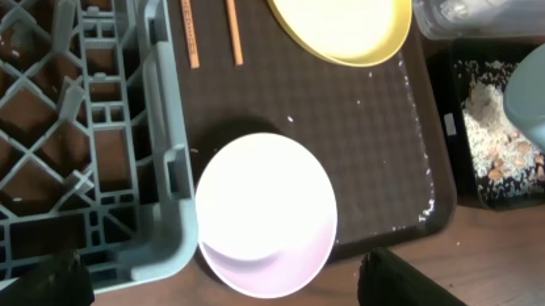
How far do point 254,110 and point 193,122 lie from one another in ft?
0.19

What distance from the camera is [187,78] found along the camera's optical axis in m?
0.35

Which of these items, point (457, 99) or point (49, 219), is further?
point (457, 99)

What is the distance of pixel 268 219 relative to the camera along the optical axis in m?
0.37

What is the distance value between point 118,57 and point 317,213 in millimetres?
200

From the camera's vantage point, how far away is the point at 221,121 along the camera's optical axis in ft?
1.20

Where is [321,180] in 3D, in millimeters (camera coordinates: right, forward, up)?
(37, 351, -21)

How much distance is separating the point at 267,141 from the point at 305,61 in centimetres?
11.5

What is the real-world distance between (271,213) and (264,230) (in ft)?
0.05

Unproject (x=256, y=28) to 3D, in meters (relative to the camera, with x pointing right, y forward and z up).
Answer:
(-0.015, 0.396, 0.117)

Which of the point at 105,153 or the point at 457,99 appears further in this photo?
the point at 457,99

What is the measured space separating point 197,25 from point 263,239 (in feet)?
0.63

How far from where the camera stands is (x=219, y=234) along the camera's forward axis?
0.34m

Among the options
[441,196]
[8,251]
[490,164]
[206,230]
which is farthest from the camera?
[490,164]

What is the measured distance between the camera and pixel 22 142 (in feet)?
0.93

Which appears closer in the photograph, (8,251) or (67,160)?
(8,251)

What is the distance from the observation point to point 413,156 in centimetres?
46.7

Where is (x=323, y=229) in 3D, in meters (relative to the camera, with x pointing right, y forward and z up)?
(0.039, 0.354, -0.060)

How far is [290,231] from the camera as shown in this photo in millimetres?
364

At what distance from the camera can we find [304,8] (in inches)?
16.57

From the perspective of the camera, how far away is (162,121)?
0.26 meters

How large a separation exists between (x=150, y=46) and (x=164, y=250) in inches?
5.00

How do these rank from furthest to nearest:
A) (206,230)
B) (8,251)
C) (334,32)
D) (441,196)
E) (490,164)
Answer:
(490,164)
(441,196)
(334,32)
(206,230)
(8,251)
